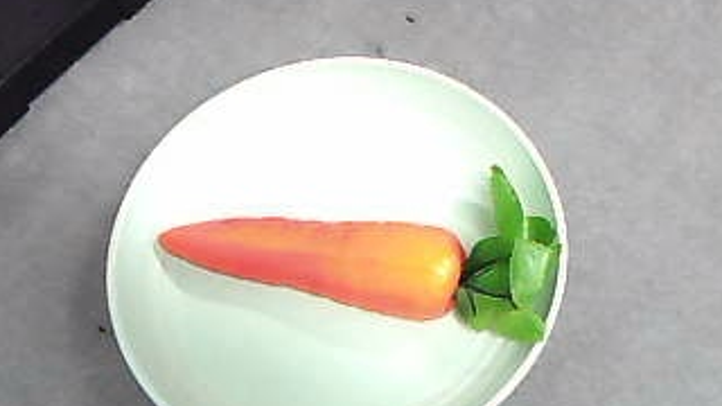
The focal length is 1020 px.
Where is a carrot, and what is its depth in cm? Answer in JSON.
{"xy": [395, 269], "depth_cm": 43.1}
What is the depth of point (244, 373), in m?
0.45
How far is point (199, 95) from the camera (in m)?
0.51
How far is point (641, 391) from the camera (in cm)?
43.8
